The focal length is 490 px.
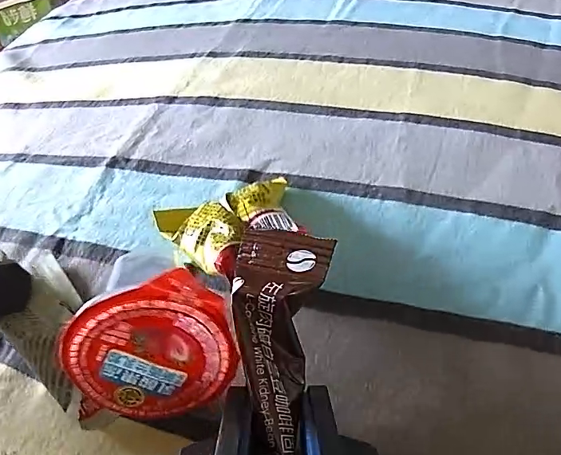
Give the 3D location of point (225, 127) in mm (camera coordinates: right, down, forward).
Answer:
(-25, -47, 227)

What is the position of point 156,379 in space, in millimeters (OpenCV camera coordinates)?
(-31, 38, 116)

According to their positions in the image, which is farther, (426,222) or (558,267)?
(426,222)

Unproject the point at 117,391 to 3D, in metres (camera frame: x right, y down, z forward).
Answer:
(-0.042, 0.042, 0.117)

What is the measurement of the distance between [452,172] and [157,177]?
12.3 cm

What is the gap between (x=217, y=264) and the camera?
0.434 ft

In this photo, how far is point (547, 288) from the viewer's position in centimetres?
14.1

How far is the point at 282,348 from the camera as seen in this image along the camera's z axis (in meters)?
0.12

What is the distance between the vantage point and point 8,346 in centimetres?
15.8

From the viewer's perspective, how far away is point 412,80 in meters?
0.23

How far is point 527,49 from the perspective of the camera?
0.25 metres

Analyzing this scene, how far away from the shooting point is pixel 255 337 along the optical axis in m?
0.12

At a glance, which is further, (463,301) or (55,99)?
(55,99)

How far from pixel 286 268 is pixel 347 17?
23.3 cm

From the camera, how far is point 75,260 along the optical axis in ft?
0.59

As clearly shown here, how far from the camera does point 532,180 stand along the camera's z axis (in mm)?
176

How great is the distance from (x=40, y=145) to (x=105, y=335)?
181mm

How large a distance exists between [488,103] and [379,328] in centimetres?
13.4

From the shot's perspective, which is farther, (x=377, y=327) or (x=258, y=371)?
(x=377, y=327)

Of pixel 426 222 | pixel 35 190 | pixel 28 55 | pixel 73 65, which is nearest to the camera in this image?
pixel 426 222

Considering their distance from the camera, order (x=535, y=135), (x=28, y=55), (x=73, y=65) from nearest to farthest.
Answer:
(x=535, y=135)
(x=73, y=65)
(x=28, y=55)

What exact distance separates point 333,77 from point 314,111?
32 mm

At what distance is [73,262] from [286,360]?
10.9cm
